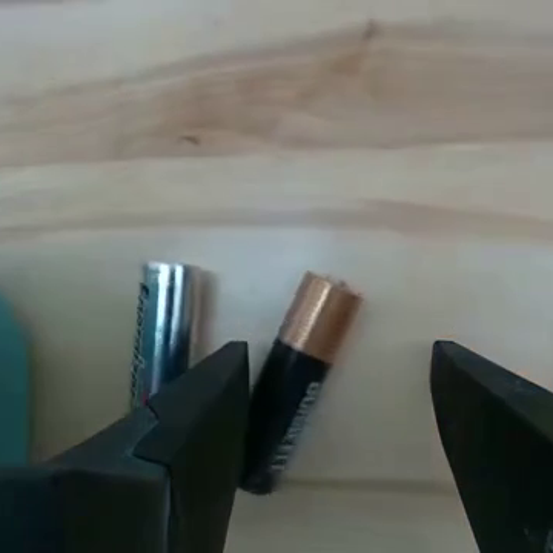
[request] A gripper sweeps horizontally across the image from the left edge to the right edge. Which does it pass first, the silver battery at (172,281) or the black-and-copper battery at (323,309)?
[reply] The silver battery.
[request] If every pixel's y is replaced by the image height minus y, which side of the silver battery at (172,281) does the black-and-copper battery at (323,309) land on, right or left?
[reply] Right.
